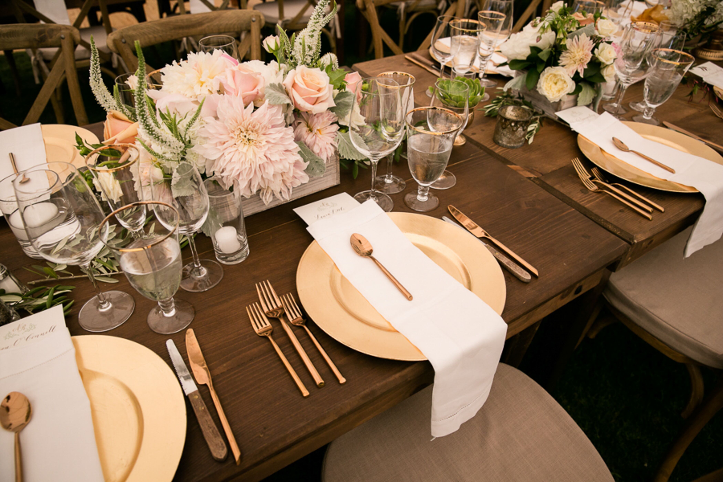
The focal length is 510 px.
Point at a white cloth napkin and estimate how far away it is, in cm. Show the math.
Pixel: (426, 316)
Endpoints: (345, 212), (486, 396)
Span in the image = sqrt((486 - 345)^2 + (396 - 212)^2) = 232 px
Physical span: about 32.3 cm
Distance from the camera = focal length * physical span / span in the image = 510 * 32.3 / 232 = 71.0 cm
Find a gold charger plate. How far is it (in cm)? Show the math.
Pixel: (363, 315)
Endpoints: (306, 312), (492, 256)
Span in the image = sqrt((492 - 306)^2 + (312 - 256)^2) = 194 px
Physical span: about 28.4 cm
Distance from the camera = focal length * physical span / span in the image = 510 * 28.4 / 194 = 74.7 cm
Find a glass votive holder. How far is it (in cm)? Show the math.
Pixel: (226, 224)
Endpoints: (213, 179), (235, 264)
Span in the image = sqrt((235 - 213)^2 + (264 - 179)^2) = 88 px
Physical span: about 13.5 cm
Distance from the camera = focal length * physical span / span in the image = 510 * 13.5 / 88 = 78.2 cm
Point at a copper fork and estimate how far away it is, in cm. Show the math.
Pixel: (277, 313)
Endpoints: (257, 282), (321, 386)
Span in the image = sqrt((321 - 257)^2 + (386 - 282)^2) = 122 px
Physical span: about 17.5 cm
Distance from the camera = focal length * physical span / span in the image = 510 * 17.5 / 122 = 73.2 cm
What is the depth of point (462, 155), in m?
1.095
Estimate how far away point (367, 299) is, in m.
0.731
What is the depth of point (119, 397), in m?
0.617
